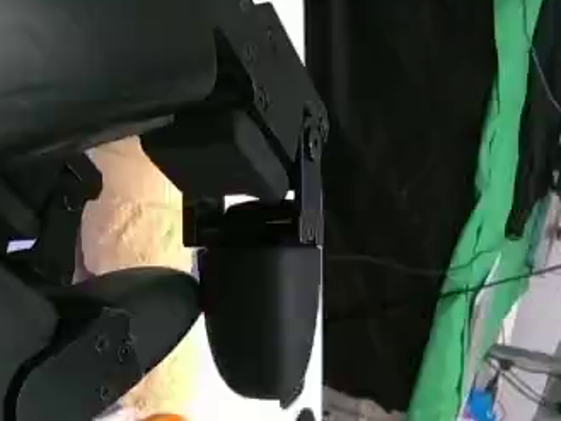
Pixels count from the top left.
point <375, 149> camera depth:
996 millimeters.
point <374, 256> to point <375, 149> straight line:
167 millimeters.
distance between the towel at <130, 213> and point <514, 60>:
723 millimeters.
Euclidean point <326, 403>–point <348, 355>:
111 millimeters.
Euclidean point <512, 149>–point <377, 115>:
234 millimeters.
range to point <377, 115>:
982 millimeters.
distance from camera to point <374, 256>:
1046 millimeters.
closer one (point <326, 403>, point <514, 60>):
Point <514, 60>.
